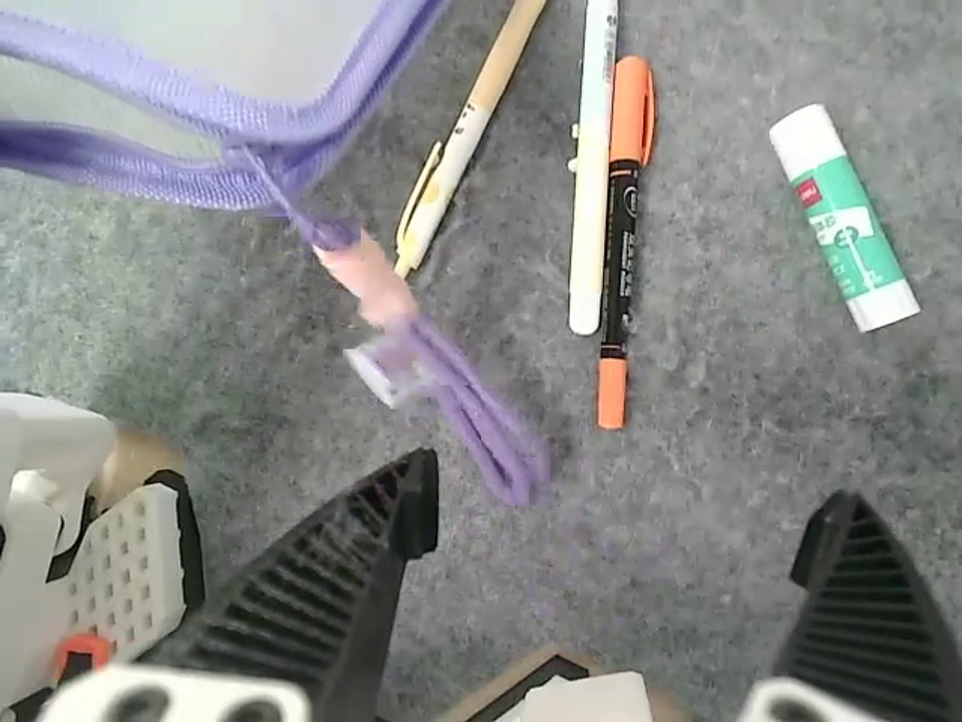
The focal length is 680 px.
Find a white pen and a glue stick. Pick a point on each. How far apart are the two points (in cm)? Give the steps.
White pen: pixel (589, 167), depth ≈ 25.9 cm
Glue stick: pixel (842, 218), depth ≈ 23.8 cm
Offset in the image plane ≈ 8.9 cm
Depth offset = 25.9 − 23.8 = 2.1 cm
Straight-line distance = √(offset in the image plane² + depth offset²) = √(8.9² + 2.1²) = 9.1 cm
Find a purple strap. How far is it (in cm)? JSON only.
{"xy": [468, 397], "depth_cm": 26.6}
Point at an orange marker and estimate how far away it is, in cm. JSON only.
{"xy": [620, 226], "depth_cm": 25.6}
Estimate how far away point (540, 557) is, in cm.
25.6
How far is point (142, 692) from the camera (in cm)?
7.1
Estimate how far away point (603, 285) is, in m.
0.259
